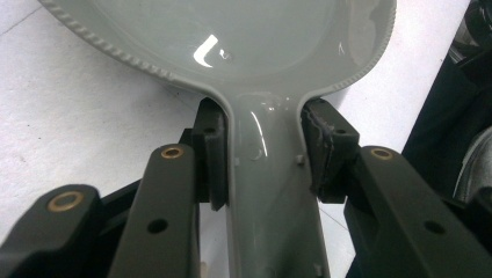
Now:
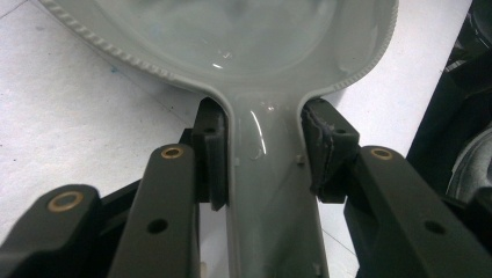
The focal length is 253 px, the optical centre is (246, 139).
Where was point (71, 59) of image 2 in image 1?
[74, 61]
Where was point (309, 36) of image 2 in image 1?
[307, 30]
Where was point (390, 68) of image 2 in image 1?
[391, 60]
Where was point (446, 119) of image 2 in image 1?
[453, 112]
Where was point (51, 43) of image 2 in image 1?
[55, 46]
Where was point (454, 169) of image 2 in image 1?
[464, 161]
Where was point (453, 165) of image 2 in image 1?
[463, 157]
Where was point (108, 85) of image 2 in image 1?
[110, 84]
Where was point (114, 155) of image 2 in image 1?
[118, 153]
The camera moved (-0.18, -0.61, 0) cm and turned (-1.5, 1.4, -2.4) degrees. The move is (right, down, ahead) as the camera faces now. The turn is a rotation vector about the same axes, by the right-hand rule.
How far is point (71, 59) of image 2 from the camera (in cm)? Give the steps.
Same point in image 1: (74, 61)
Lens distortion: small
With the camera's turn undone = (74, 61) rotated by (1.5, -1.4, 2.4) degrees = (67, 45)
Parallax in y = 45 - 59 = -14 px
Pixels from centre = 45 - 139 = -94 px
Depth = (focal length * move down - pixels from centre * move ahead) / parallax = (253 * (-0.61) - (-94) * 0) / (-14) = (-154.33 - 0) / (-14) = -154.33 / (-14) = 11.0 cm
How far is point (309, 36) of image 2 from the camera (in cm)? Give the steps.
Same point in image 1: (307, 30)
Lens distortion: small
With the camera's turn undone = (307, 30) rotated by (1.5, -1.4, 2.4) degrees = (306, 25)
Parallax in y = 25 - 36 = -11 px
Pixels from centre = 25 - 139 = -114 px
Depth = (focal length * move down - pixels from centre * move ahead) / parallax = (253 * (-0.61) - (-114) * 0) / (-11) = (-154.33 - 0) / (-11) = -154.33 / (-11) = 14.0 cm
